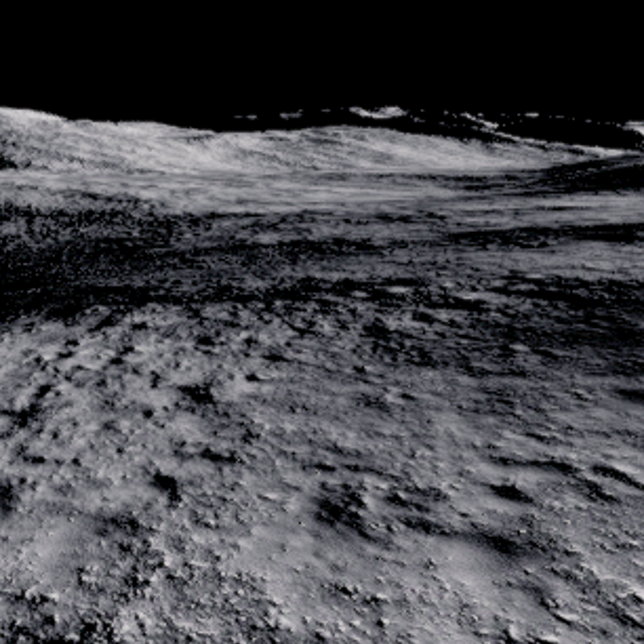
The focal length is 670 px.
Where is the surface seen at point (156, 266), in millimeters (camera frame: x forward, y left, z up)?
(41561, 10515, 3608)

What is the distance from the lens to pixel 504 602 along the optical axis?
606cm

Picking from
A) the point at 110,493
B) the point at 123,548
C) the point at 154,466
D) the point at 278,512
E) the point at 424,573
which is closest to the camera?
the point at 424,573

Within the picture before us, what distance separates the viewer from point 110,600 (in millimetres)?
6192

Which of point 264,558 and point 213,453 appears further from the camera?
point 213,453

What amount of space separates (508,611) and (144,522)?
3847mm

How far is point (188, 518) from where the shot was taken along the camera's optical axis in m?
7.75

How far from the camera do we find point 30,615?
19.7ft

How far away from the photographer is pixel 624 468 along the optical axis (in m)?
8.64

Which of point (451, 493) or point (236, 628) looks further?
point (451, 493)

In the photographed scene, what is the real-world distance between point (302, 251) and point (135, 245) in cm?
2019

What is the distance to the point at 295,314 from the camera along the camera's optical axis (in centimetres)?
2134

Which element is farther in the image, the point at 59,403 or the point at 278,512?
the point at 59,403

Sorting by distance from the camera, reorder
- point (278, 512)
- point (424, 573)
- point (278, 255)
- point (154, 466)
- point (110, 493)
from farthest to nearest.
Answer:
point (278, 255) > point (154, 466) > point (110, 493) > point (278, 512) > point (424, 573)

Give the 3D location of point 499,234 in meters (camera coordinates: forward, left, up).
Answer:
(37.73, -9.63, 5.00)

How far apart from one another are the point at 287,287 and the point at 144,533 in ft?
68.0

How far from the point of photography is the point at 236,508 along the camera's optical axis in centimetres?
798

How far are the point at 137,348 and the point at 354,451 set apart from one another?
1012 cm

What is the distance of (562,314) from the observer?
56.3 ft

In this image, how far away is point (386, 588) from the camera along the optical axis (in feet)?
20.6

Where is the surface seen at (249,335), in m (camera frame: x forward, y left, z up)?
(18.58, 2.06, -0.29)

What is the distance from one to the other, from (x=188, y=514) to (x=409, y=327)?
428 inches

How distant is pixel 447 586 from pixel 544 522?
1.60 m
